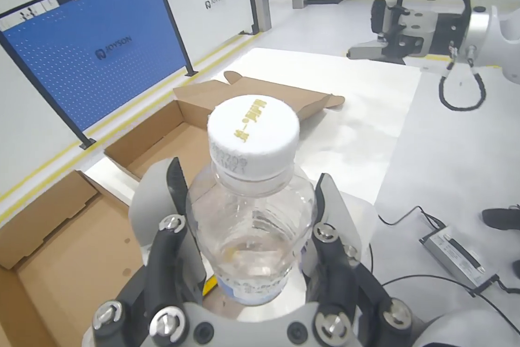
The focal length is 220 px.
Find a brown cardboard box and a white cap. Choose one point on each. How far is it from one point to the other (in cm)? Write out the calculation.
Brown cardboard box: at (28, 299), depth ≈ 33.3 cm
White cap: at (253, 132), depth ≈ 7.6 cm
Gap in the image plane ≈ 42.3 cm
Depth gap = 33.3 - 7.6 = 25.7 cm
Distance = sqrt(gap in the image plane^2 + depth gap^2) = sqrt(42.3^2 + 25.7^2) = 49.5 cm
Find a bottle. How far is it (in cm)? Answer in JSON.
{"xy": [251, 211], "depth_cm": 9.2}
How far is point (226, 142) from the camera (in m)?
0.07
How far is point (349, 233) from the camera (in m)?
0.10
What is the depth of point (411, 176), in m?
1.22
